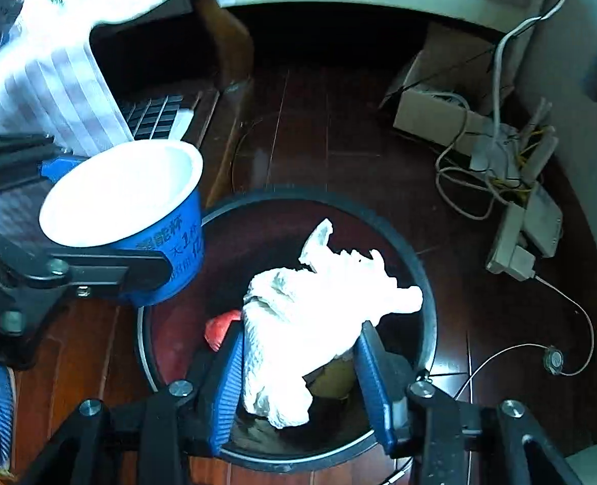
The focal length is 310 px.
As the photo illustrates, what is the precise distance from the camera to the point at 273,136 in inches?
27.08

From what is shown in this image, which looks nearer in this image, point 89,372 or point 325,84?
point 89,372

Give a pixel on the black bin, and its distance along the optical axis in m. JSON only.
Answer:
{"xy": [418, 347], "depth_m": 0.215}

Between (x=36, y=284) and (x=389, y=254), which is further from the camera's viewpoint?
(x=389, y=254)

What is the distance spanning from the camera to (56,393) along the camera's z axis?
0.40 meters

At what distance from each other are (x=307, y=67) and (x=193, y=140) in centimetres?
49.2

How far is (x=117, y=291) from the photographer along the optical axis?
94mm

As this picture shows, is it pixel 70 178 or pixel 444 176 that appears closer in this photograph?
pixel 70 178

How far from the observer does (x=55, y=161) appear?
13.0 centimetres

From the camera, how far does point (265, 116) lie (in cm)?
73.1

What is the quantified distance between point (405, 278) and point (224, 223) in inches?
6.79

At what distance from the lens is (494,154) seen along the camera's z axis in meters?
0.58

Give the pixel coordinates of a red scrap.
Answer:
[222, 326]

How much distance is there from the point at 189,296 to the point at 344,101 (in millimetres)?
656

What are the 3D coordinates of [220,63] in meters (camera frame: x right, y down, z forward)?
(-0.171, -0.392, 0.590)

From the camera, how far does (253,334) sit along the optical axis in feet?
0.33

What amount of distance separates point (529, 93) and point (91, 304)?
3.795ft

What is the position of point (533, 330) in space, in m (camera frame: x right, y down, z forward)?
(0.421, 0.153, 0.427)

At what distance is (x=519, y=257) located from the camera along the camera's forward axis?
44.9cm
